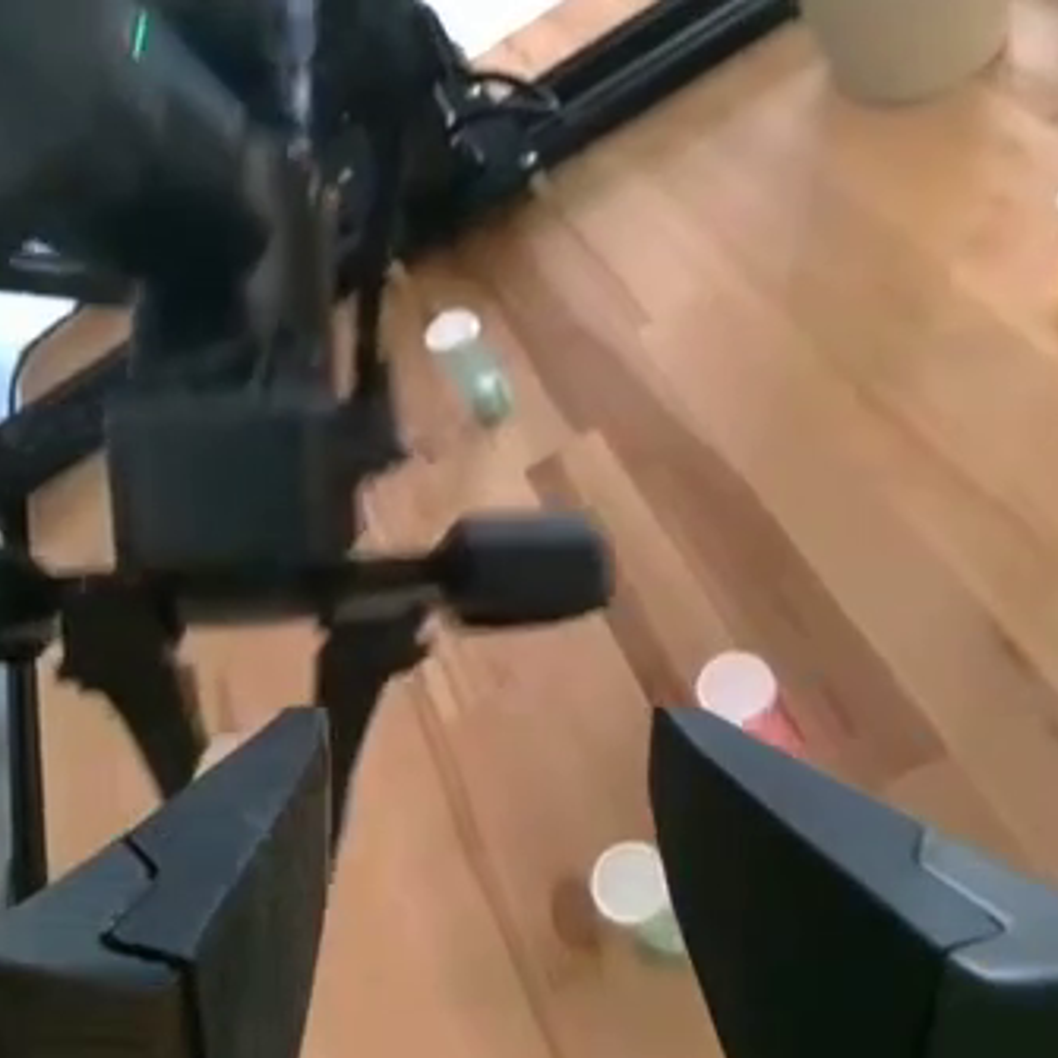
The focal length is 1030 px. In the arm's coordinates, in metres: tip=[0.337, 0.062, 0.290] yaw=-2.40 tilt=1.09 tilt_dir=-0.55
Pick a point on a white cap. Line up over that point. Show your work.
White cap: at (630, 882)
Where the gripper would land: below the image
Gap right in the image ≈ -0.050 m
Gap up in the image ≈ 0.073 m
Image right, in the arm's axes = (cos(yaw), sin(yaw)) = (cos(-2.40), sin(-2.40)) = (-0.737, -0.675)
Image up, in the arm's axes = (-sin(yaw), cos(yaw)) = (0.675, -0.737)
Move = gap right × image right + gap up × image up = -0.050 × (-0.737, -0.675) + 0.073 × (0.675, -0.737) = (0.086, -0.020) m
Goal = tip + move = (0.337, 0.062) + (0.086, -0.020) = (0.423, 0.042) m
Distance to move = √(0.086² + (-0.020)²) = 0.088 m
Lined up already (within 0.02 m)? 0.088 ≥ 0.02, so no
